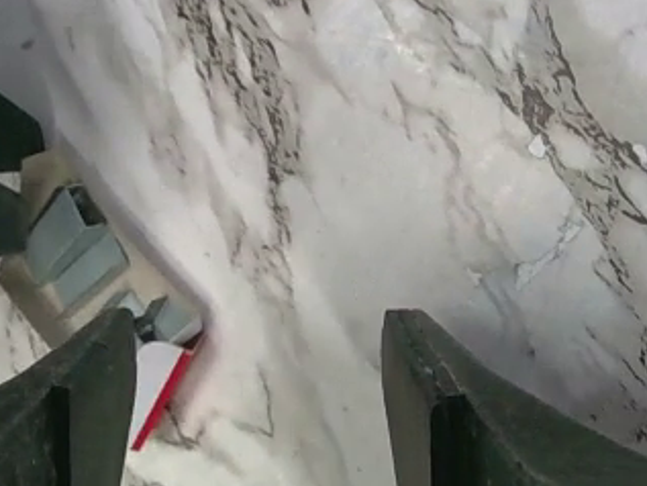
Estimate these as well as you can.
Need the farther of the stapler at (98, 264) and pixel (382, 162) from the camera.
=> the stapler at (98, 264)
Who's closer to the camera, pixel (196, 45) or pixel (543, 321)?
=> pixel (543, 321)
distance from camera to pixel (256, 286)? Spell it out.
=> nineteen centimetres
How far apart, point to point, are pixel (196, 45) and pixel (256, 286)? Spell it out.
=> six centimetres
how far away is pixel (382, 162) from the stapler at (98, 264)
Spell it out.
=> nine centimetres
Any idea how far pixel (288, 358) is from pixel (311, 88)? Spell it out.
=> six centimetres
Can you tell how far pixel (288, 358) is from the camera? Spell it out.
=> eighteen centimetres
